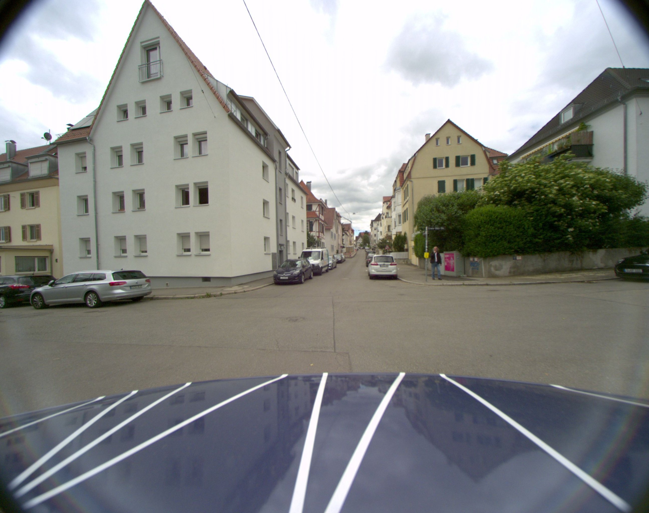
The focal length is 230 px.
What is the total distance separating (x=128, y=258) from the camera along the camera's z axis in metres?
14.2

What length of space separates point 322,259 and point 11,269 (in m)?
24.2

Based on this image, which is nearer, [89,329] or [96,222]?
[89,329]

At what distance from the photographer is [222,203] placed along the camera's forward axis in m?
12.5

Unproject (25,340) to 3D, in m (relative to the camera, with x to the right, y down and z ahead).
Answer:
(-7.15, 1.93, 5.43)

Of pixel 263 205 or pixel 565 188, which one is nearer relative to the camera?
pixel 565 188

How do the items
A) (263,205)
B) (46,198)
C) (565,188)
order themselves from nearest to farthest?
(565,188) → (263,205) → (46,198)

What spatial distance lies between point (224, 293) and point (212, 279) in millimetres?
2503

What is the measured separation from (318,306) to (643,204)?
20.7 meters

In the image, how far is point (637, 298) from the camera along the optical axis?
619 cm

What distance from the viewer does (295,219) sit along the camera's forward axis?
24465mm

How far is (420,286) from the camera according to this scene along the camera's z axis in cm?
1138

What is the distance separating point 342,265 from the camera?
30994 mm

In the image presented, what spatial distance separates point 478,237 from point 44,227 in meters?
33.6

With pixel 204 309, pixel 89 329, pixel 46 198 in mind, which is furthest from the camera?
pixel 46 198

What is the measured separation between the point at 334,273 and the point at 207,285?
35.7 ft

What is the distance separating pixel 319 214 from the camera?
36.7 metres

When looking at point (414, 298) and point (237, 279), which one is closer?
point (414, 298)

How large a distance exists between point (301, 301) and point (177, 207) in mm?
10283

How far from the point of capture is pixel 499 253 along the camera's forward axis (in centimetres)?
1119

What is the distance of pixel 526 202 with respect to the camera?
11.6 meters

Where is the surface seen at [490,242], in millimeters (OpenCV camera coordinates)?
(8100, -791, 11177)

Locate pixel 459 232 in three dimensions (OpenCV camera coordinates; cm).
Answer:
(761, -152, 1294)
